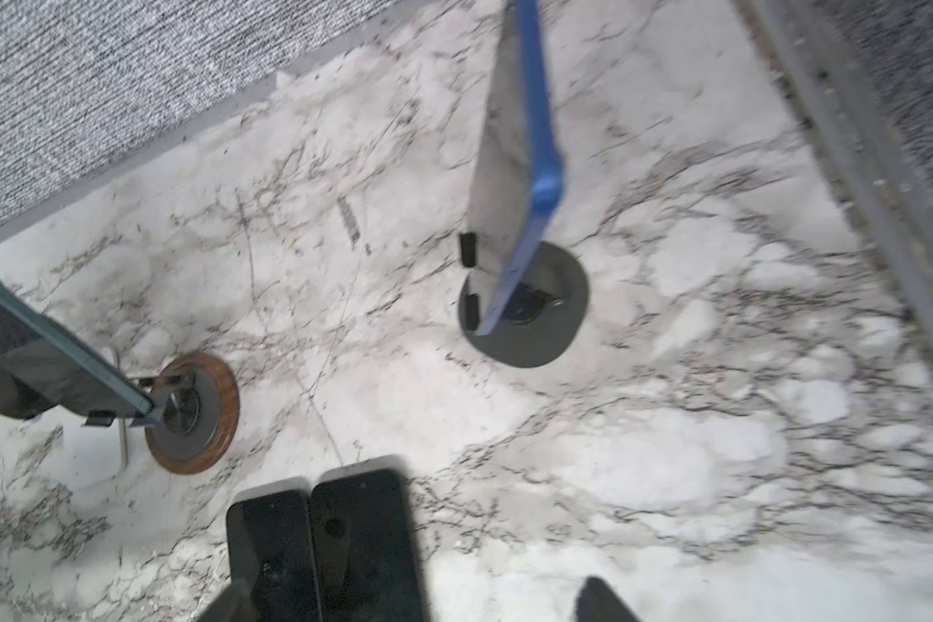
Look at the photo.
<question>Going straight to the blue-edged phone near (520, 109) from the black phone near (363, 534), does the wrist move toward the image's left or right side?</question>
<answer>Right</answer>
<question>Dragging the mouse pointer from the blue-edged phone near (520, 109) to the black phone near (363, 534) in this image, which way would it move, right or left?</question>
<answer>Left</answer>
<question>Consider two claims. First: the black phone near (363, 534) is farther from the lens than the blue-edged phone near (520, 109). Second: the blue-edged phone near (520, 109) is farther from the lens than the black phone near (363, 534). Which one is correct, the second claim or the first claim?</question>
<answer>The first claim</answer>
